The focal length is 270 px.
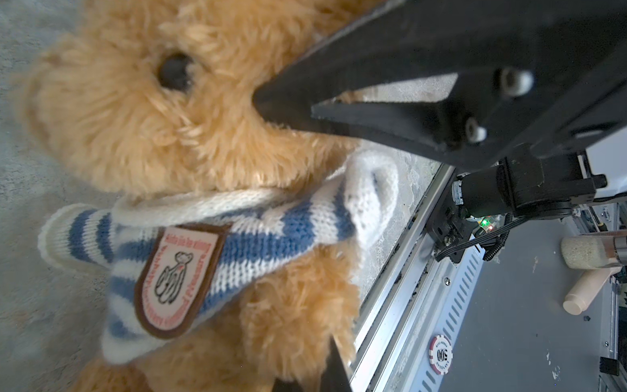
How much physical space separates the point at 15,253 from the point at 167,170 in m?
0.169

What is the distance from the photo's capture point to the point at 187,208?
8.9 centimetres

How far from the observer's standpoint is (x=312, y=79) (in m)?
0.069

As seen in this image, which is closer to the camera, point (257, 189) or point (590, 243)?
point (257, 189)

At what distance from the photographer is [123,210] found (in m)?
0.095

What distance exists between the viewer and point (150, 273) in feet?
0.293

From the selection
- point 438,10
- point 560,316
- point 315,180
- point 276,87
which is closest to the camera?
point 438,10

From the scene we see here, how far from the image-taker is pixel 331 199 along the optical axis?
0.283ft

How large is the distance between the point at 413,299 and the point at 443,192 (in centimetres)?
15.5

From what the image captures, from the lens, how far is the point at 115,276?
0.095m

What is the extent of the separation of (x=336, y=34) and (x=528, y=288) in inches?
23.12

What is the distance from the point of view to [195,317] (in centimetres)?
8.3

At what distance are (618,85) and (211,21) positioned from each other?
0.337 feet

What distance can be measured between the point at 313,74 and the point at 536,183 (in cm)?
35.2

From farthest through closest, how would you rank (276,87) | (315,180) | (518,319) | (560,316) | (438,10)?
(560,316)
(518,319)
(315,180)
(276,87)
(438,10)

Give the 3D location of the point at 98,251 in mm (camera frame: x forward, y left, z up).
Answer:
(102, 83, -20)

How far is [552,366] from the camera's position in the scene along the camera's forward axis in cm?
47.0

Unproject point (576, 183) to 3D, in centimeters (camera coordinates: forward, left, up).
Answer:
(28.4, -27.4, 1.2)

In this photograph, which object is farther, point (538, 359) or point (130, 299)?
point (538, 359)

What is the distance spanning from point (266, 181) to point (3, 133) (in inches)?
8.32

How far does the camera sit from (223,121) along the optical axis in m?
0.081

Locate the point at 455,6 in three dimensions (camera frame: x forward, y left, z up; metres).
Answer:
(0.051, -0.027, 0.034)

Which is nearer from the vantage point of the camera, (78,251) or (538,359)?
(78,251)
